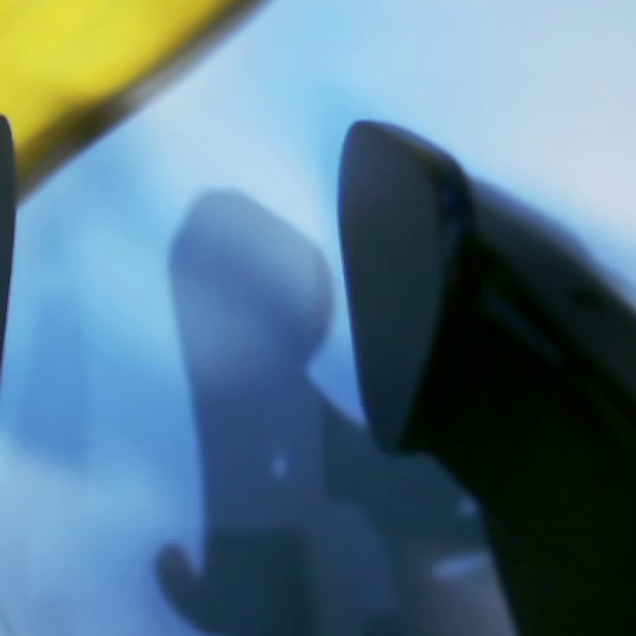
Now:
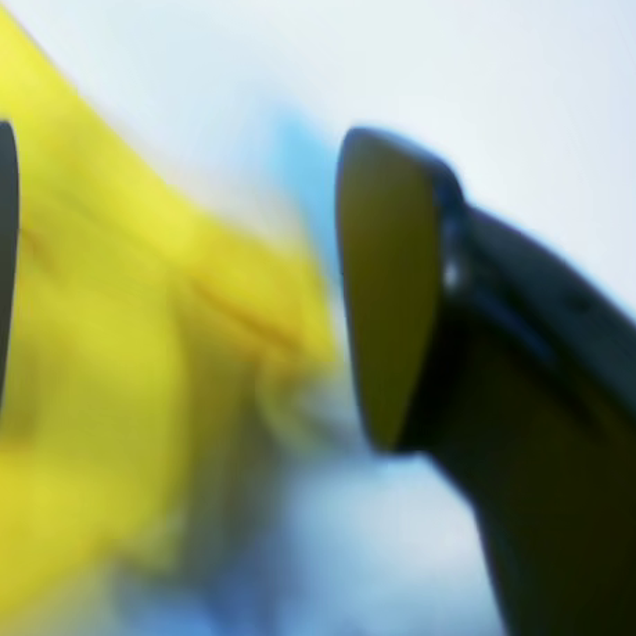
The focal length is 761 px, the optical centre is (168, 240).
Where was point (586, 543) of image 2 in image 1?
on the gripper
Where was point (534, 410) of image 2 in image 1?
on the gripper
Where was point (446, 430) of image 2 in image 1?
on the gripper
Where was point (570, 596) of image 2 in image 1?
on the gripper
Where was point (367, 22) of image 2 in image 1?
out of view
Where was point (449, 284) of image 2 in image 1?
on the gripper
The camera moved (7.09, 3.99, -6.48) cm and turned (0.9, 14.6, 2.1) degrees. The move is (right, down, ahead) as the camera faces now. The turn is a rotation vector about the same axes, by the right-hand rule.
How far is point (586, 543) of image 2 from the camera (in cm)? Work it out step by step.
In image 1: it moves with the camera, so can't triangulate
Estimated depth: about 6.6 cm
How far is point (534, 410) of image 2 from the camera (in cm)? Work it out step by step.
In image 1: it moves with the camera, so can't triangulate
Estimated depth: about 7.1 cm
